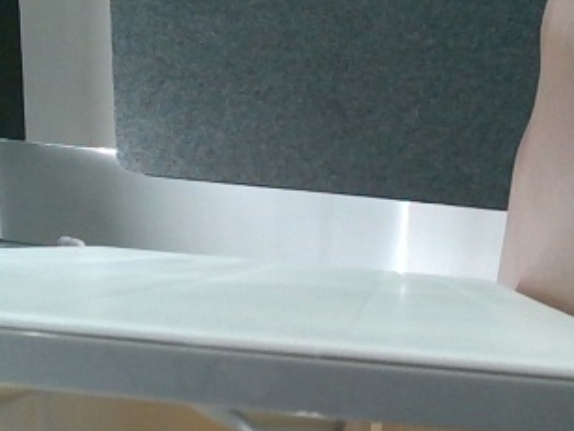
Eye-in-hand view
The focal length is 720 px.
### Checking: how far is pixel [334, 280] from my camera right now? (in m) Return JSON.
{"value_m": 0.298}

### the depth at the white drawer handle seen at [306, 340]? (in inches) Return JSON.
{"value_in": 5.2}

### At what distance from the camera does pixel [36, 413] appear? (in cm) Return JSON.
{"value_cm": 15.9}

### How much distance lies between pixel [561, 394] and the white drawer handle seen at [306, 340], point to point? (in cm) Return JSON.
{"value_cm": 4.7}

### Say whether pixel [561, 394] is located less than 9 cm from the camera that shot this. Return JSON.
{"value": false}

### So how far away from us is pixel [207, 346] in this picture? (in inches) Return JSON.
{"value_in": 5.2}

